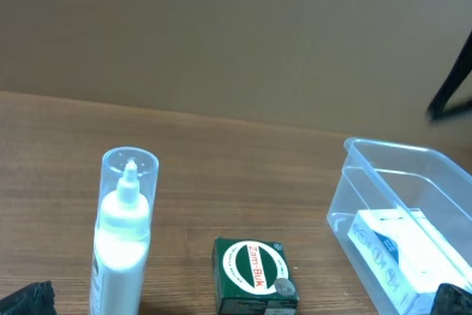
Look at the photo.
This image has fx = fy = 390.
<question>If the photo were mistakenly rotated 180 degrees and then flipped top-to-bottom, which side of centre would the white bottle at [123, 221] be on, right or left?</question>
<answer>Right.</answer>
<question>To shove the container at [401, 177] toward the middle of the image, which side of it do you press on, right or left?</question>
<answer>Right.</answer>
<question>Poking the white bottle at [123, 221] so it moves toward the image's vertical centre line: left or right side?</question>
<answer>Left.</answer>
